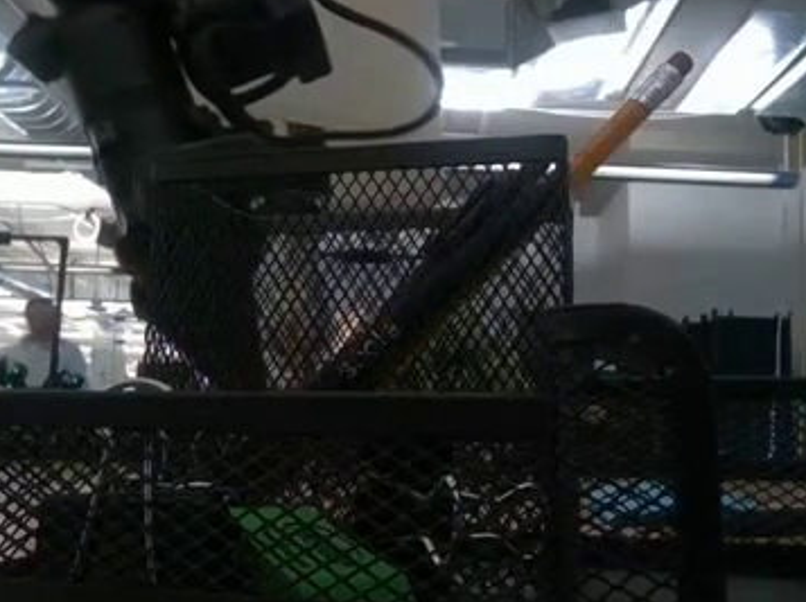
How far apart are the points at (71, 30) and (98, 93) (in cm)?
3.4
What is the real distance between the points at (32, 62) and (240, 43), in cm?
11.1
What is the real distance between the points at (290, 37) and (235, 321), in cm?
14.7
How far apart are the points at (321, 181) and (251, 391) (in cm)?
11.7
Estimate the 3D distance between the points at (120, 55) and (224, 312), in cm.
13.5
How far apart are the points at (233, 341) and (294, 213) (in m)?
0.10
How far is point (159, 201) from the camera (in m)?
0.28
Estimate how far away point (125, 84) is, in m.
0.35
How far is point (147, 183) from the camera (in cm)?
28.4
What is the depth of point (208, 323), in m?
0.34
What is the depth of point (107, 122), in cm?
35.0
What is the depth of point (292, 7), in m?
0.36
